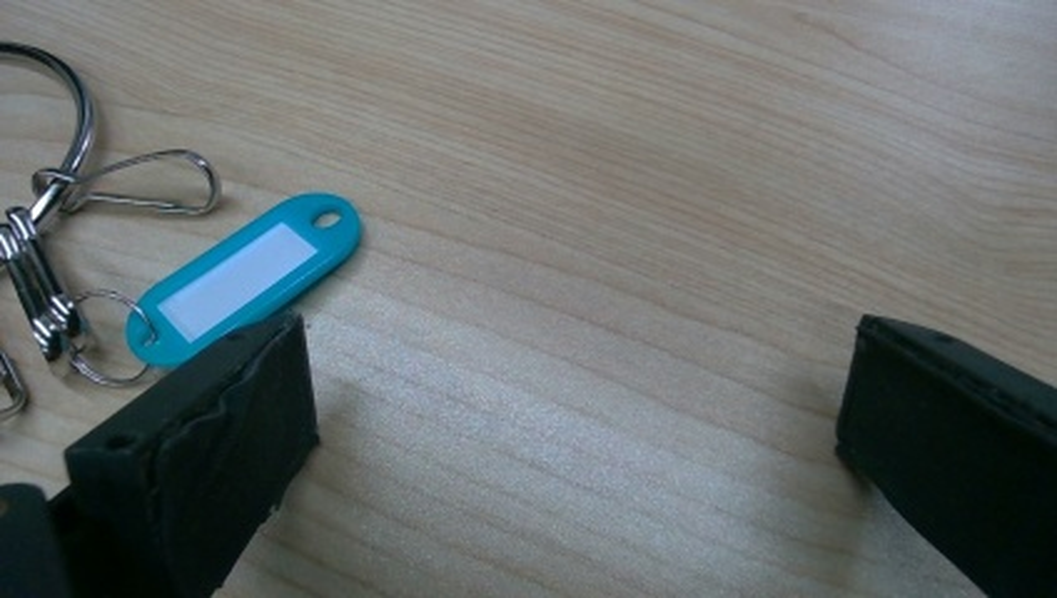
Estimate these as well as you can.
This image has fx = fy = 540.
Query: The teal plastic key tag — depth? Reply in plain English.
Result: Close to 10.7cm.
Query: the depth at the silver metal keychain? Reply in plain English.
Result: I'd say 10.0cm.
